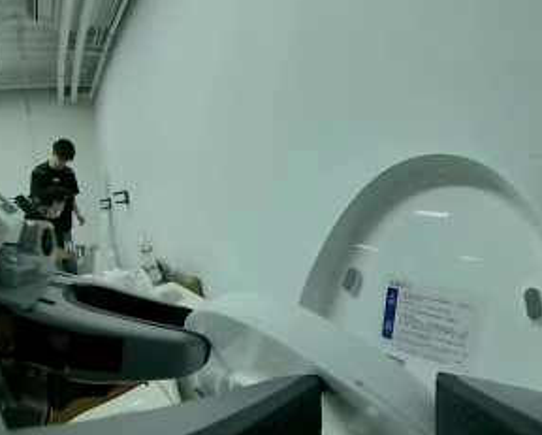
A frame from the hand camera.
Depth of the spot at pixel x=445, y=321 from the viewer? Around 312 millimeters
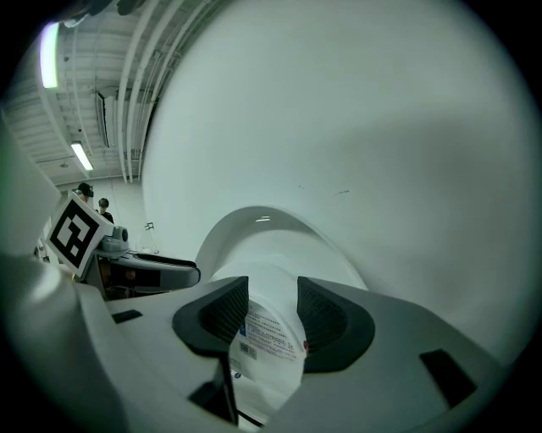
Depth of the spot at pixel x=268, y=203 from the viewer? Around 260 millimeters
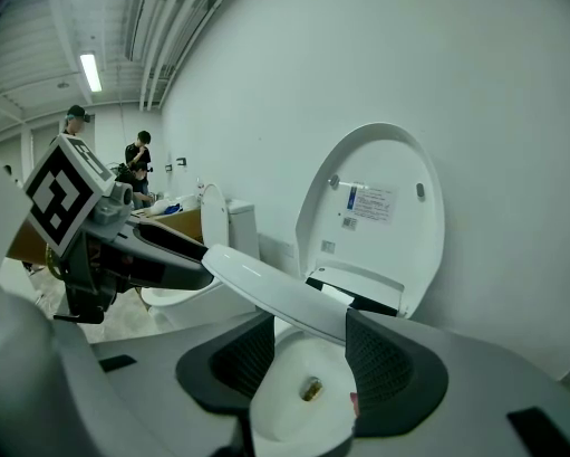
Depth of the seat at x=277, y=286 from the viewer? Around 113 millimeters
